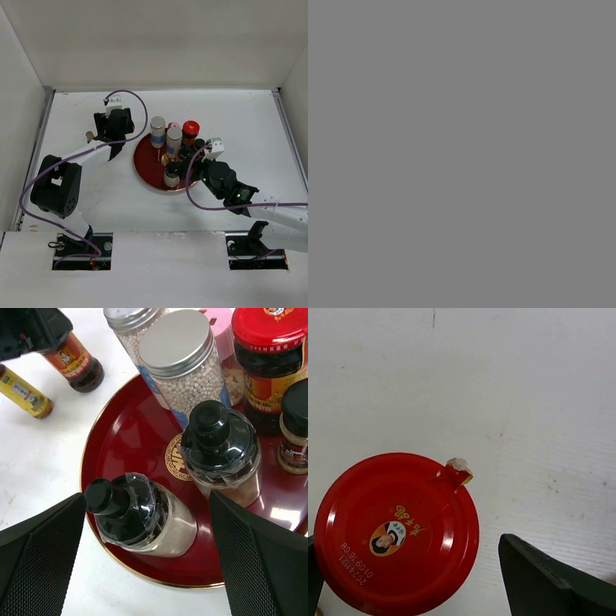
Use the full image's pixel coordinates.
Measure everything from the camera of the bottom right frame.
Q: camera to the red-lidded brown jar at (398, 533) distance pls
Report lengths in inches. Answer in JSON.
A: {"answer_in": 5.0}
Q: how far is the red-lidded brown jar at (398, 533) off the gripper centerline, left or right, in inches? Answer in JSON. Count right as positive.
A: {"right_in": -0.2}
